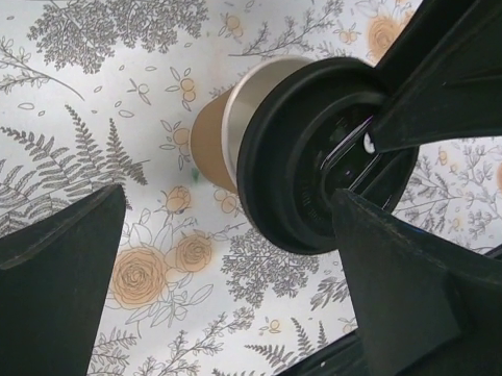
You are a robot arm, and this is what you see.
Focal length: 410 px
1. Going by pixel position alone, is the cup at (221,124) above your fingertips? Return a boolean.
True
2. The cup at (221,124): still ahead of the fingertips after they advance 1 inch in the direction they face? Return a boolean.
True
